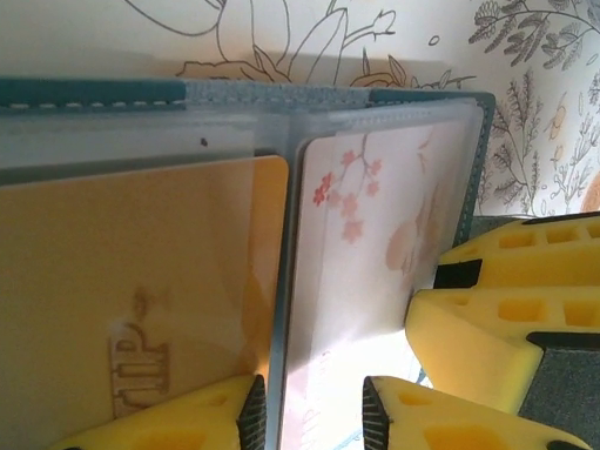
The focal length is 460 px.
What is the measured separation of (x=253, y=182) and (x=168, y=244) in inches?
0.64

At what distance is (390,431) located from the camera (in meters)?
0.067

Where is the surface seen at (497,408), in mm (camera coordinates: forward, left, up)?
(97, -42, -39)

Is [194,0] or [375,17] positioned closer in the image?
[194,0]

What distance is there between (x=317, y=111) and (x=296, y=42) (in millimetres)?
14

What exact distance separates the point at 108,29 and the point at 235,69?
0.022m

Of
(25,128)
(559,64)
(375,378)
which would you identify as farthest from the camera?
(559,64)

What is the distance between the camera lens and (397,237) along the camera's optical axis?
0.350ft

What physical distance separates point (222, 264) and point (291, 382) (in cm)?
3.8

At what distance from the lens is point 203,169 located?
0.217 ft

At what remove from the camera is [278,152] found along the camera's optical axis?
7.6 cm

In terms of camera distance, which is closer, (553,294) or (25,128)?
(25,128)

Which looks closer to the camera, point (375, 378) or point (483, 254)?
point (375, 378)

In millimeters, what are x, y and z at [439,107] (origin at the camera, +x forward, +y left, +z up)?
(104, -32, 27)

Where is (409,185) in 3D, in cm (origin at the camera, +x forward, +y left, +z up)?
(10.2, -2.4, 0.9)

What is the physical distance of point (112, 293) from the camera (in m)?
0.063

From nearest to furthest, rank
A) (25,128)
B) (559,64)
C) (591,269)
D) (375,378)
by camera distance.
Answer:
(25,128)
(375,378)
(591,269)
(559,64)

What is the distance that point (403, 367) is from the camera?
0.449ft

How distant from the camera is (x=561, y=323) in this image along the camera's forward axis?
3.68 inches

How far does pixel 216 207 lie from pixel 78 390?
1.28 inches

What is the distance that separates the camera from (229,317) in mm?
79

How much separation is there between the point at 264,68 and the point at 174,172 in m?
0.030

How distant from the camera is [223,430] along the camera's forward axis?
2.64 inches
